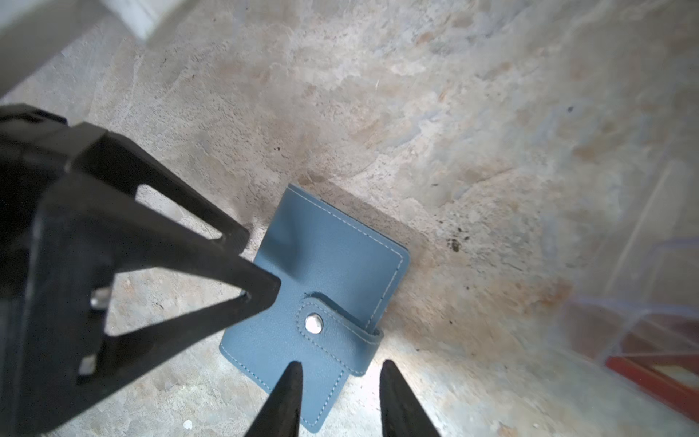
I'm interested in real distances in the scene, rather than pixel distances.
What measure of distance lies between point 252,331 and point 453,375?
4.27 inches

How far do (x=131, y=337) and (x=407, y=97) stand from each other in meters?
0.153

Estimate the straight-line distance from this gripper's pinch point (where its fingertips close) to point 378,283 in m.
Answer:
0.042

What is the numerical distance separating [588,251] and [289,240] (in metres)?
0.135

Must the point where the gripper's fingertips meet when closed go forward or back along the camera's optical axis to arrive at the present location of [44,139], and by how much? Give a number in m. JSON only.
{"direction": "back", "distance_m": 0.021}

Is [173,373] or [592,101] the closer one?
[592,101]

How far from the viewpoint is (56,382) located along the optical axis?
65mm

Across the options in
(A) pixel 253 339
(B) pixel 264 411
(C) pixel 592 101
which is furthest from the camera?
(A) pixel 253 339

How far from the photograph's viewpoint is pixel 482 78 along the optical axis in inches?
4.57

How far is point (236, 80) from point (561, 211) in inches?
7.70

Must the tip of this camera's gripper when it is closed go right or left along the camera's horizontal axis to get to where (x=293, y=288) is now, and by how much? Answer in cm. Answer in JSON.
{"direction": "left", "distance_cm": 2.2}

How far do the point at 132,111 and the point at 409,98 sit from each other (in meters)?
0.218

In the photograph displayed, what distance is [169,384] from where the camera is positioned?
0.186 metres

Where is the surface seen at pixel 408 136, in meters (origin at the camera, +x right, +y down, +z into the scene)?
(0.037, -0.048, 0.128)

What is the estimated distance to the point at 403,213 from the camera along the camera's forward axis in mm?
128

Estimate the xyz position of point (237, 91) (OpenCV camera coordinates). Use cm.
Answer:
(-6.7, -9.0, 16.4)

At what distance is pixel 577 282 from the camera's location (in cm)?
10.4

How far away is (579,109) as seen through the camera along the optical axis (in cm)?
10.4

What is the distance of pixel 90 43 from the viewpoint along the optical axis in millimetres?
217

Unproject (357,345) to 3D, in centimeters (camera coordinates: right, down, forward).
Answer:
(1.0, 4.9, 11.7)

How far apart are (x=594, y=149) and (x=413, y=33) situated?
3.81 inches

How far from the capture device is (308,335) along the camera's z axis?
0.125 metres

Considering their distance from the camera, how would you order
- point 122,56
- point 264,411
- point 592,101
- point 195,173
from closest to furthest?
point 264,411 → point 592,101 → point 195,173 → point 122,56

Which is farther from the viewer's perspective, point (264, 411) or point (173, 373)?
point (173, 373)

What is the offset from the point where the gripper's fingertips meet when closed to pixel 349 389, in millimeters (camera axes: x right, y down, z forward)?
(8, 30, 43)

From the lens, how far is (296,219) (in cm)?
13.2

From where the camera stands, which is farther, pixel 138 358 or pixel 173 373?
pixel 173 373
